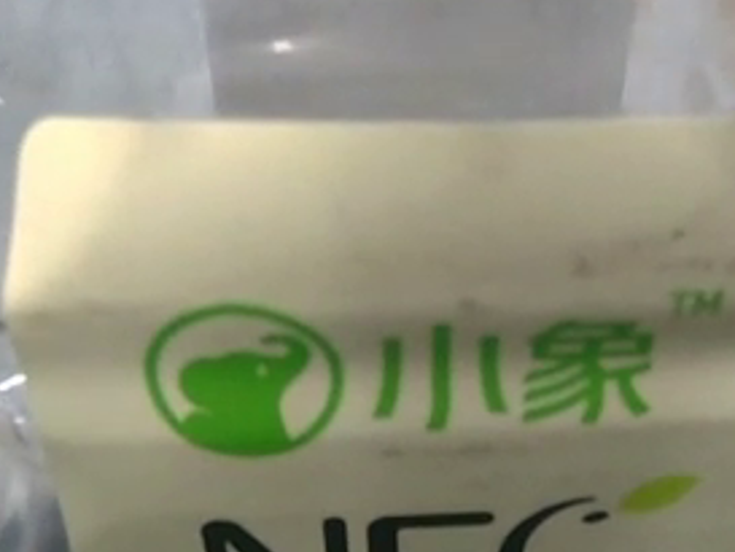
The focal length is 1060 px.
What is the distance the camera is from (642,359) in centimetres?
5.1

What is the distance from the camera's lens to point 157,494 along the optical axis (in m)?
0.056

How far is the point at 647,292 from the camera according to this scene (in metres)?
0.049

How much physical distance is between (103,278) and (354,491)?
0.017m

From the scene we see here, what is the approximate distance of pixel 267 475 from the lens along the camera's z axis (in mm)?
55

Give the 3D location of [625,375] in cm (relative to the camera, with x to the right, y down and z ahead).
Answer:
(1.3, 0.5, 5.1)

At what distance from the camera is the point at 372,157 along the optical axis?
46 millimetres

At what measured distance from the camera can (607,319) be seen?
49 mm

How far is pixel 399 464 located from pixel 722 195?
2.1cm

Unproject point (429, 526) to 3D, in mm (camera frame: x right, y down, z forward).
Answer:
(3, 14, 57)

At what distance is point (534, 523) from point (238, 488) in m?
0.016

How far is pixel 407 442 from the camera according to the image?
0.176 feet

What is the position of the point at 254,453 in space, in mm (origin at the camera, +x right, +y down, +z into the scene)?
(-6, 9, 54)

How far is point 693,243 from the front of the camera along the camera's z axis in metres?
0.048

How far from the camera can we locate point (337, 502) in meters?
0.056
